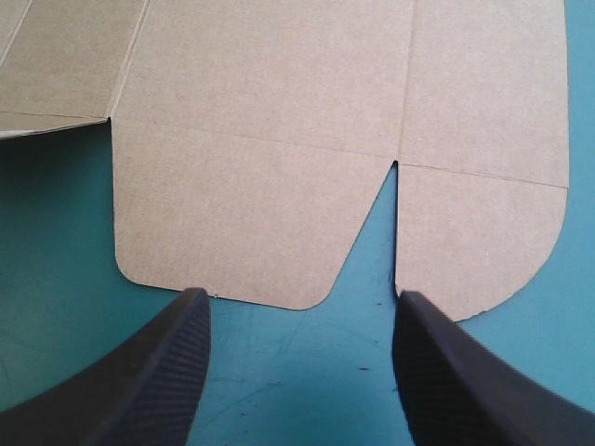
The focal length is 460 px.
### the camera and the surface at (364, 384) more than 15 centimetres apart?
Yep.

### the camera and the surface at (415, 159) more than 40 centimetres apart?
Nope.

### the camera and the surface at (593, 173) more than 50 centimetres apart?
Nope.

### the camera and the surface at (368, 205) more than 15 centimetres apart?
Yep.

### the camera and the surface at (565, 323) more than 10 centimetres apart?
Yep.

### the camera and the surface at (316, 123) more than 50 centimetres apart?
Nope.

